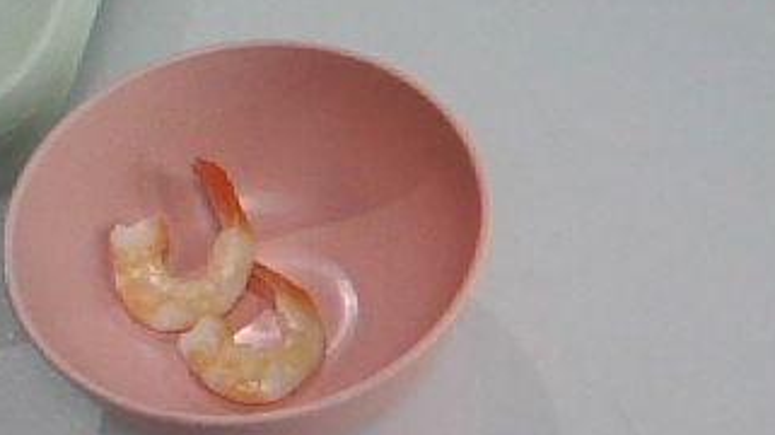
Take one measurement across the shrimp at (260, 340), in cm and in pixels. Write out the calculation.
Real span ~ 4.4 cm
Endpoints: (211, 387), (309, 295)
Span in pixels = sqrt((309 - 211)**2 + (387 - 295)**2) = 134 px
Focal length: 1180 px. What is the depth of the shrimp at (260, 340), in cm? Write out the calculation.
Distance = focal length * real span / span in pixels = 1180 * 4.4 / 134 = 38.7 cm
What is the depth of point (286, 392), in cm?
35.3
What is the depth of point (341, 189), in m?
0.39
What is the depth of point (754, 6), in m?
0.46
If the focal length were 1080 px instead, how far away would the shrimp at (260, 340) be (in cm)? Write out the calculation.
Distance = focal length * real span / span in pixels = 1080 * 4.4 / 134 = 35.5 cm
